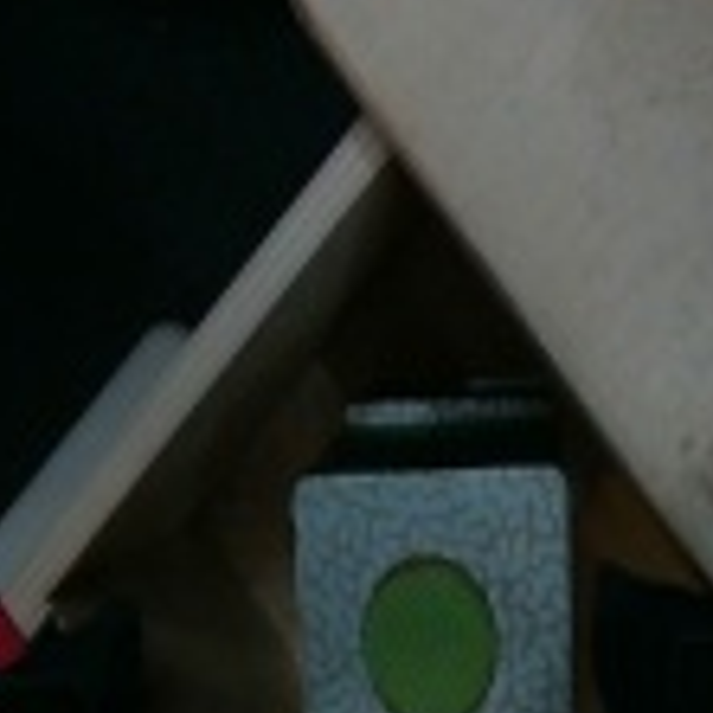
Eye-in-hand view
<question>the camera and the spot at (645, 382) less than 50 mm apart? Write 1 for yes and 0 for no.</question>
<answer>0</answer>
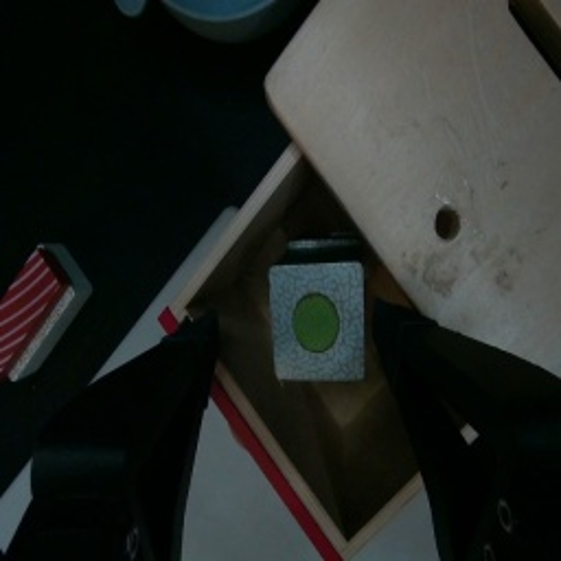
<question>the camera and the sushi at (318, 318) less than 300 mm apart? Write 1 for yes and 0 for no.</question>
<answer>1</answer>
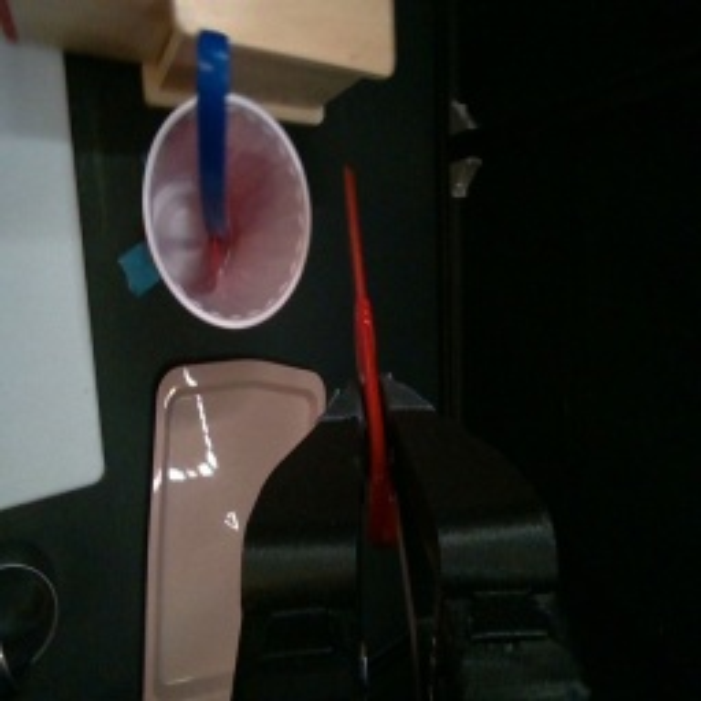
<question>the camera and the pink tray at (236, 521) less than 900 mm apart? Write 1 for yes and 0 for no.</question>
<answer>1</answer>
